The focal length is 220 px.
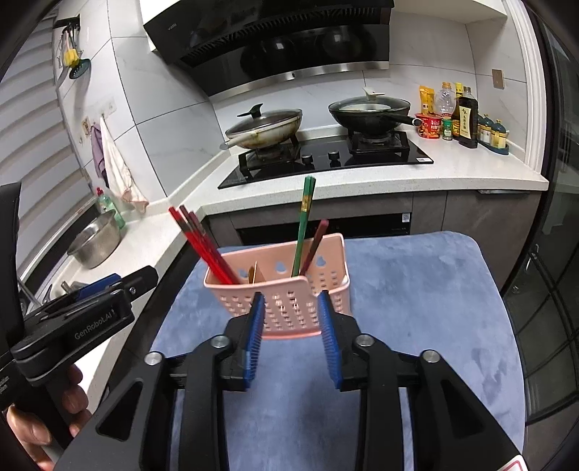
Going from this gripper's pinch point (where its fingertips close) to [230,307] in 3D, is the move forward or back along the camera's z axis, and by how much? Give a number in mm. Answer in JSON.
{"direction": "forward", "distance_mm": 177}

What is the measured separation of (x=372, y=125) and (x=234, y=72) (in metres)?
0.667

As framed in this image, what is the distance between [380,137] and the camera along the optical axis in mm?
743

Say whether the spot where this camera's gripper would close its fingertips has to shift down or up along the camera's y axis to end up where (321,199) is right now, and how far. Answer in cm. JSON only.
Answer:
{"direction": "up", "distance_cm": 16.6}

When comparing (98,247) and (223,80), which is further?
(223,80)

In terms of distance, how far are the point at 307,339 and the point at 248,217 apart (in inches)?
19.24

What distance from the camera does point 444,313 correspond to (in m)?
0.298

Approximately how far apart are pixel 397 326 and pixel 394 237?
21.6 cm

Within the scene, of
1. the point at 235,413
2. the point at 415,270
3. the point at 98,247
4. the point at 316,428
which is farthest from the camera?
the point at 98,247

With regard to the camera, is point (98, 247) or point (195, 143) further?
point (195, 143)

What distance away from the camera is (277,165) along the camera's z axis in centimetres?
82.4

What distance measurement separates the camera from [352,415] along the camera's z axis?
22.9 cm

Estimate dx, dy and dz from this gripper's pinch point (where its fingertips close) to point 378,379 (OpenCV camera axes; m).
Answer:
(0.028, 0.008, -0.069)

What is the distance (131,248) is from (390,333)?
0.770 meters

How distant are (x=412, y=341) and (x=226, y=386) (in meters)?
0.317

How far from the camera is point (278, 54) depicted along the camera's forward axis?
0.706 meters

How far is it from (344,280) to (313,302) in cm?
5.0

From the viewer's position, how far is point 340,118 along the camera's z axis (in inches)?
28.44

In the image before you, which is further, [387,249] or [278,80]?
[278,80]

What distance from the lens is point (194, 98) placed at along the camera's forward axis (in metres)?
0.840

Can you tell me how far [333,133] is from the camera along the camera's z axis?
1007 millimetres

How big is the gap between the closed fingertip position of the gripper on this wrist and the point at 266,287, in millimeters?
137

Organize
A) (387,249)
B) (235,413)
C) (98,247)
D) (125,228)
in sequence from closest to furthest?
1. (235,413)
2. (387,249)
3. (98,247)
4. (125,228)

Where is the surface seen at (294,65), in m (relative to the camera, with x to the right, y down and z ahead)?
(0.015, -0.788, 0.765)

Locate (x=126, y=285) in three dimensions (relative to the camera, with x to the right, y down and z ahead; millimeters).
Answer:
(-118, 30, 128)

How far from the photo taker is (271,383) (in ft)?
0.962

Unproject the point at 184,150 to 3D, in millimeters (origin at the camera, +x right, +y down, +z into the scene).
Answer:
(-451, -392, 812)
